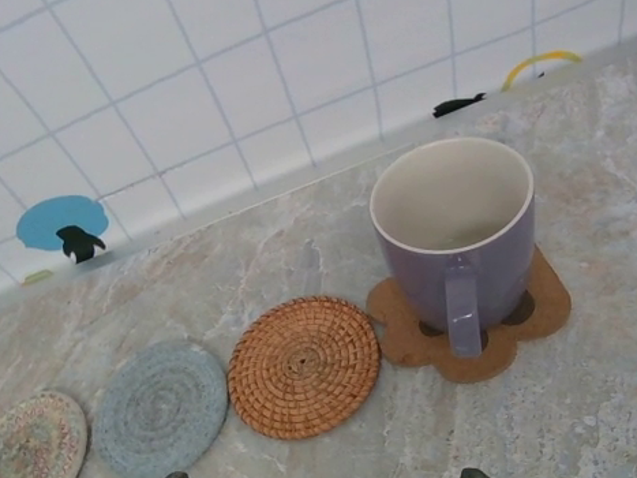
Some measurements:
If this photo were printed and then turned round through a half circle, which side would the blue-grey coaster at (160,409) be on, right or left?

right

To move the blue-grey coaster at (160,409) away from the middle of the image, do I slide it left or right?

left

